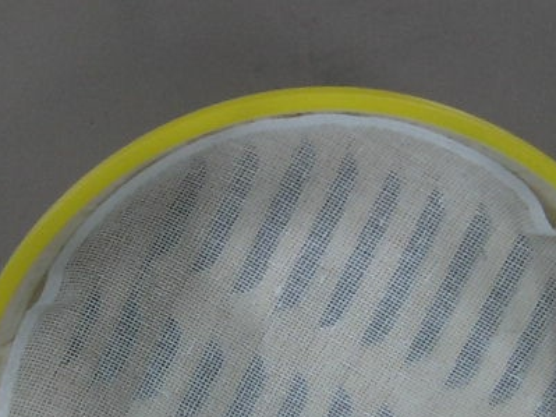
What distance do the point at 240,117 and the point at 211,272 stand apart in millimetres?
59

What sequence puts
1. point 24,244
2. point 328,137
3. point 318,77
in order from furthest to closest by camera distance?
point 318,77, point 328,137, point 24,244

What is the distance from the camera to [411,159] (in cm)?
20.9

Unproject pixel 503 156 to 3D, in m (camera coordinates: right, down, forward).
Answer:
(0.064, -0.015, 0.186)

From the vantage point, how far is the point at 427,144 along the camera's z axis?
202 mm

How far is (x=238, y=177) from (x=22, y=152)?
3.49 inches

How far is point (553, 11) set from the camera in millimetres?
238

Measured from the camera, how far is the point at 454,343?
21.5 cm

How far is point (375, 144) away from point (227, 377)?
0.302ft

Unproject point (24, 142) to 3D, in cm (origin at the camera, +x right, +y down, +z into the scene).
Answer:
(-9.5, -2.4, 24.5)

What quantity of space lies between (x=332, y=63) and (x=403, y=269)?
80mm

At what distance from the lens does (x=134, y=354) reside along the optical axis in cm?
21.7

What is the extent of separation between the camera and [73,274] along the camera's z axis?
0.692 ft

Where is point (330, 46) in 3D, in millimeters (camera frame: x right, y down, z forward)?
(19, -59, 241)

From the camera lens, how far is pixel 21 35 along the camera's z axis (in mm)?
245

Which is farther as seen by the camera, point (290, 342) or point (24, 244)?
point (290, 342)

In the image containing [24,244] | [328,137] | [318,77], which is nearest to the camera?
[24,244]

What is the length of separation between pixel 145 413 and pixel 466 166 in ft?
0.44

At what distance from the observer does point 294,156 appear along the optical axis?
0.699ft

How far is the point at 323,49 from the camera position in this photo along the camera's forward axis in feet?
0.79

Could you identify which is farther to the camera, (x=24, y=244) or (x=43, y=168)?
(x=43, y=168)

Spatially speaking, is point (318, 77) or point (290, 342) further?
point (318, 77)
